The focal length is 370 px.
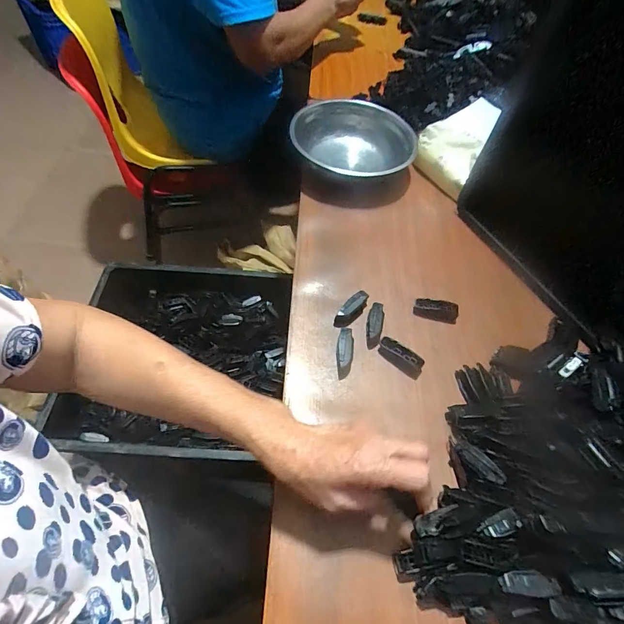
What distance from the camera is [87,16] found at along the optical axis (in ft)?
2.739

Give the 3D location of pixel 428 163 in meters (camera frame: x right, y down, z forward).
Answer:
(0.201, -0.257, 0.643)

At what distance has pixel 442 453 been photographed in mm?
390

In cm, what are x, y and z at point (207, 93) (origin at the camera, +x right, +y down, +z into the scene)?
(-25.8, -53.8, 91.4)

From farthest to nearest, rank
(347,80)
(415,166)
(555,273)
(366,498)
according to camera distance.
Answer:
(347,80) > (415,166) > (555,273) > (366,498)

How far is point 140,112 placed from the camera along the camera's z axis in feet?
3.402

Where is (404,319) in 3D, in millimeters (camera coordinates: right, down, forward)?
(123, 11, 489)

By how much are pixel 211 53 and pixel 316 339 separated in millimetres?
713

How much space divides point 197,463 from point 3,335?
17.52 inches

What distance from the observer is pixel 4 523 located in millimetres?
225

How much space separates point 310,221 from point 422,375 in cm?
29.9

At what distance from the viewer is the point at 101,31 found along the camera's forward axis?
2.790 ft

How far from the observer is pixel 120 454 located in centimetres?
63.4

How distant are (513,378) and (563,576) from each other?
199 mm

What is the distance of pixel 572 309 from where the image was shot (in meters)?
0.493

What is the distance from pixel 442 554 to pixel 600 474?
0.168 meters

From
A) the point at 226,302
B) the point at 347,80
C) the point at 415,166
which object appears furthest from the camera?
the point at 347,80

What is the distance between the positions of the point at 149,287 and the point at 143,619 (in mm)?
714

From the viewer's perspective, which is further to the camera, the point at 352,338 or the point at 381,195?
the point at 381,195

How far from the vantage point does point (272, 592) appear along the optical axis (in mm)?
316

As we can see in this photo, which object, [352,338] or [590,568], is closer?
[590,568]

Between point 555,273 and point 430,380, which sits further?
point 555,273

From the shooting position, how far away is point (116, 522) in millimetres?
380
